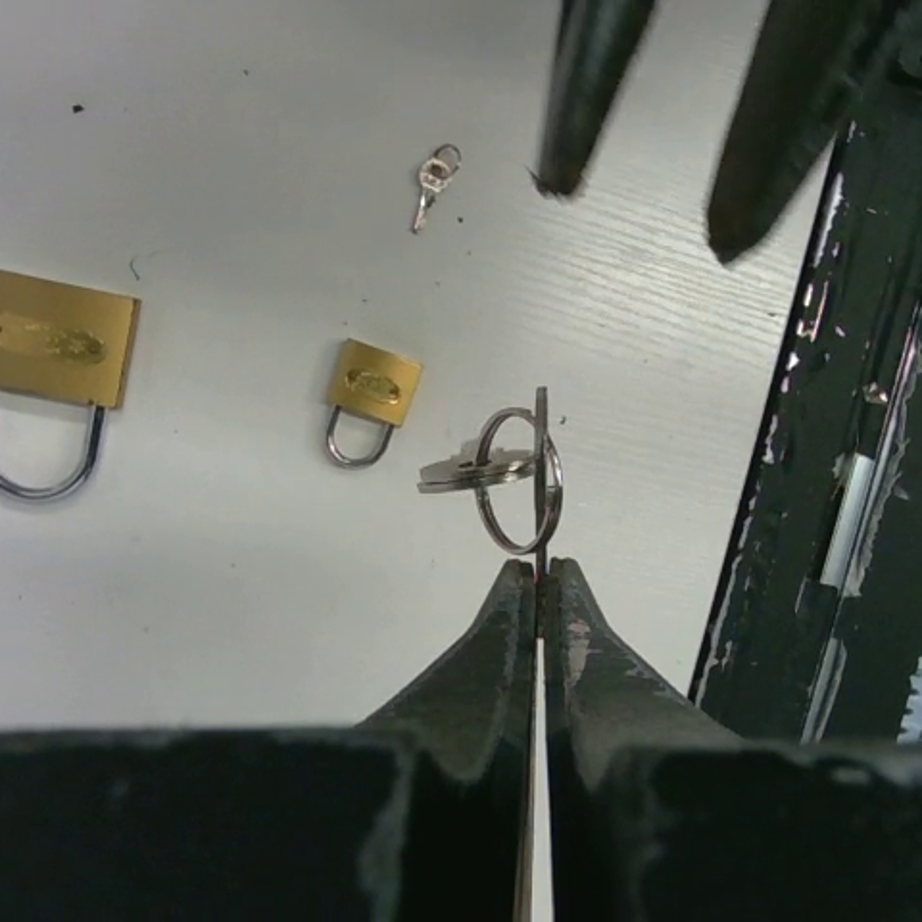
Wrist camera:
**Question:** Tearing strips off a print of this image starting at its top, which of the small key @ (440, 164) or the brass padlock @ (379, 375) is torn away first?
**Answer:** The small key

**Question:** Would a line sliding down from the top of the photo reach the brass padlock before the small key @ (440, 164)?
**Answer:** No

